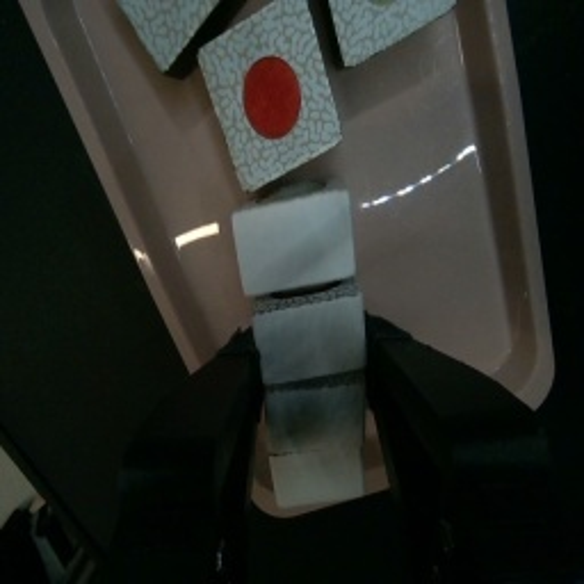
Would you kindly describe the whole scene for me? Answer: A dark gripper reaches over a pinkish tray on a dark surface, with its two fingers on either side of a row of pale blocks. Beyond the row are more pieces with a cracked-looking pattern, and one of them has a red oval on it. The lighting is dim, with a few bright reflections on the tray.
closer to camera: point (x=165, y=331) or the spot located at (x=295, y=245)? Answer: The spot located at (x=295, y=245)
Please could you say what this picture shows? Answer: The picture shows a black gripper around a row of whitish blocks on a pinkish tray, with patterned pieces nearby, one of them marked with a red oval.
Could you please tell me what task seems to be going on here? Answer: Gripping blocks on a tray.
